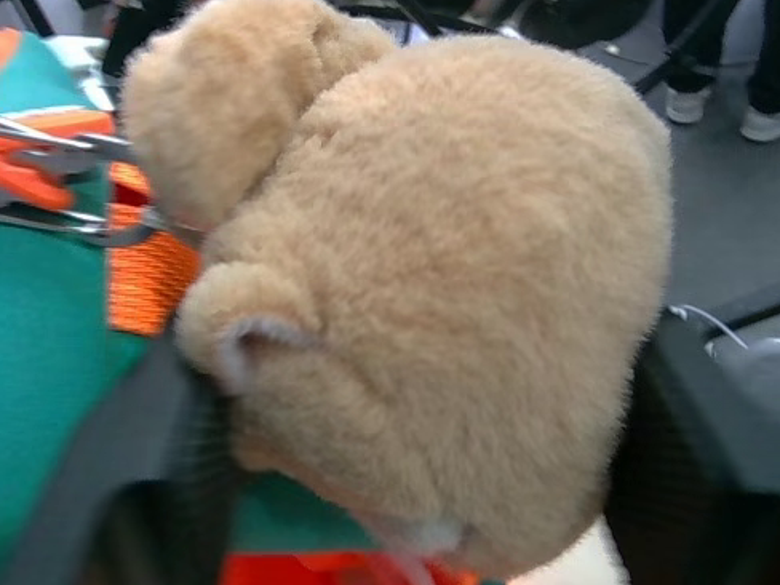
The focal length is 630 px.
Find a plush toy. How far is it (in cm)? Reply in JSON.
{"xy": [445, 272], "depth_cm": 6.8}
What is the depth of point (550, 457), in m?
0.069
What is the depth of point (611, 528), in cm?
7.5
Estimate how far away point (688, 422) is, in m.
0.065
